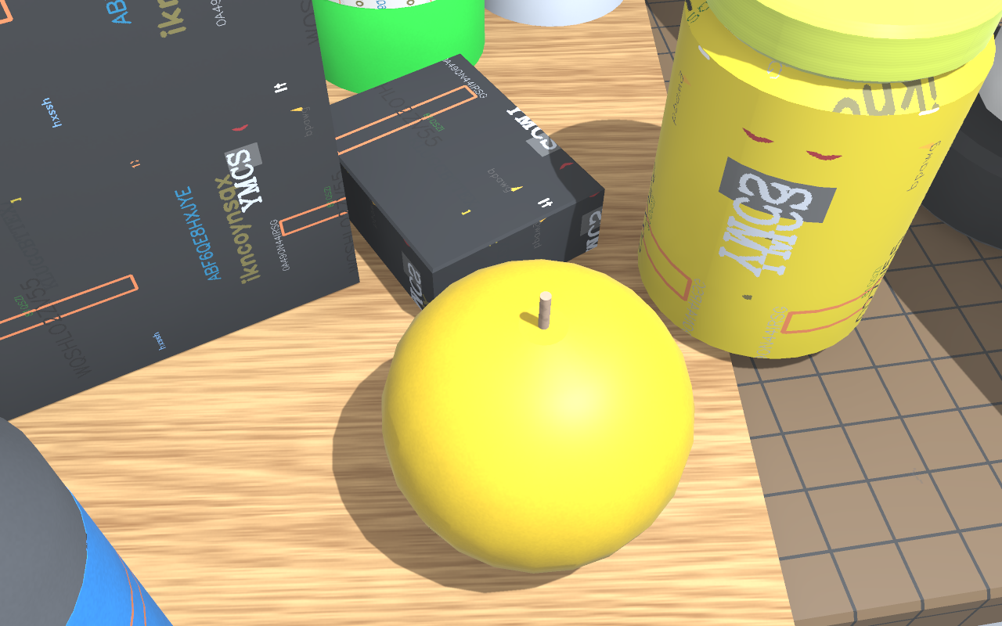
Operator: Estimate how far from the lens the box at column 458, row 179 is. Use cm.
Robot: roughly 29.4 cm
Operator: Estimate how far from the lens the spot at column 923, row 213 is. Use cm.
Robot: roughly 33.1 cm
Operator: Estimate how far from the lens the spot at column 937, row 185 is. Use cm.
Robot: roughly 31.8 cm
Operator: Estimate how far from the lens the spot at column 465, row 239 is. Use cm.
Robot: roughly 27.7 cm
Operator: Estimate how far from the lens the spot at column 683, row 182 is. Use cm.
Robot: roughly 25.0 cm
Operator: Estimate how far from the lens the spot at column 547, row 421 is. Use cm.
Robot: roughly 19.3 cm
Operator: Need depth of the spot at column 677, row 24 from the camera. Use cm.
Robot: roughly 40.3 cm
